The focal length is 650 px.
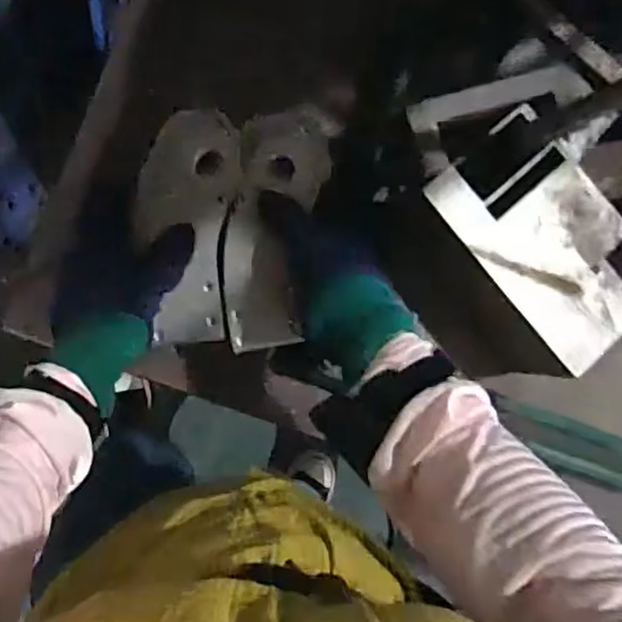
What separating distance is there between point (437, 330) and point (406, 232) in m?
0.092

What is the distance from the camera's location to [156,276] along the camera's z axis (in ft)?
1.664

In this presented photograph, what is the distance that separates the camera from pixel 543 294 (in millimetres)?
528

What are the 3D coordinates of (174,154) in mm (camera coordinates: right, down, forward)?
(-114, -130, 506)

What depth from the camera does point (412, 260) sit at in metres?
0.617

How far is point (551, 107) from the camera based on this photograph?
529 mm

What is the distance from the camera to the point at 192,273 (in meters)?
0.510

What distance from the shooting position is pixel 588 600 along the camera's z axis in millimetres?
372

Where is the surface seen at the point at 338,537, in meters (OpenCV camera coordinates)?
(0.011, 0.139, 0.436)

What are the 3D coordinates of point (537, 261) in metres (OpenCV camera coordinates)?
(0.164, -0.043, 0.528)

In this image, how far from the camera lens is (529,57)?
588mm

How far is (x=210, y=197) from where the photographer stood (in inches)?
19.87

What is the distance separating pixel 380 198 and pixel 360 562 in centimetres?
32.1

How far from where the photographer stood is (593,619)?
0.367 m
